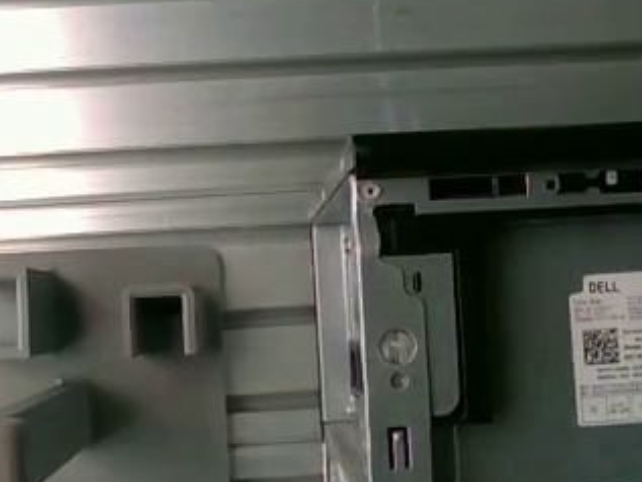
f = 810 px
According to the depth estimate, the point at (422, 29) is 40 centimetres from the camera.
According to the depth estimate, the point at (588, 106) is 40 centimetres from the camera.
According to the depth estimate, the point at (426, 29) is 40 centimetres from the camera.
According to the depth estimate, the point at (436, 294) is 21 centimetres from the camera.
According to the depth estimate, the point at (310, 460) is 38 centimetres from the camera.
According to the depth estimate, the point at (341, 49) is 39 centimetres from the camera.
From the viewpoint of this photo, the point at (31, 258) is 37 centimetres away.
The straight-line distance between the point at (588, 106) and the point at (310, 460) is 22 centimetres.
